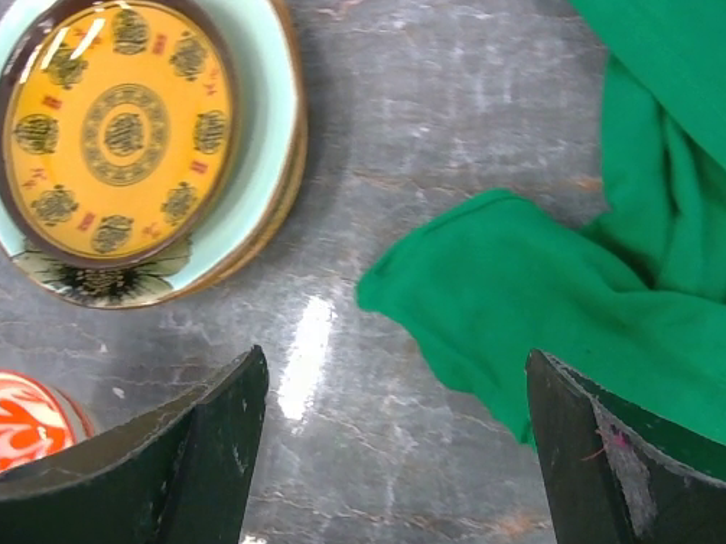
If a person nudged the yellow-gold patterned plate near (114, 106) into line with the gripper, toward which side of the image would they nudge it?
(1) right (2) left
(1)
In the frame, is the yellow-gold patterned plate near (114, 106) to the right or to the left of the green cloth near (709, 300)?
(1) right (2) left
(2)
If we drive the gripper forward 85mm, do the fingertips stop short of the point where they'd be even with the yellow-gold patterned plate near (114, 106)?
(1) Yes (2) No
(1)
in the photo, does the green cloth near (709, 300) have to go down or up to get to the yellow-gold patterned plate near (114, 106)?
(1) up (2) down
(1)
